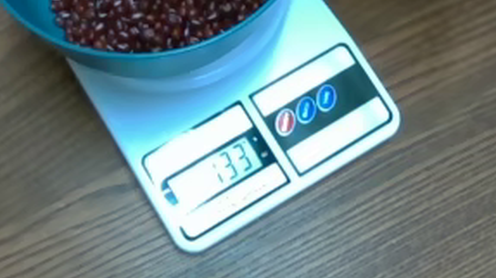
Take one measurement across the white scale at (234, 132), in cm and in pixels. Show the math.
Actual size ≈ 15.1 cm
Opposite edges: (128, 161), (346, 34)
Size in the image = √((346 − 128)² + (161 − 34)²) = 252 px
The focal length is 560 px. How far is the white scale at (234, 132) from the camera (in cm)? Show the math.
Depth = focal length × actual size / size in the image = 560 × 15.1 / 252 = 33.6 cm
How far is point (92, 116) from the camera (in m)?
0.352
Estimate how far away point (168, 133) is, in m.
0.324
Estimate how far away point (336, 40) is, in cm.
33.6
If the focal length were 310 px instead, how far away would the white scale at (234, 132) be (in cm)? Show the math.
Depth = focal length × actual size / size in the image = 310 × 15.1 / 252 = 18.6 cm
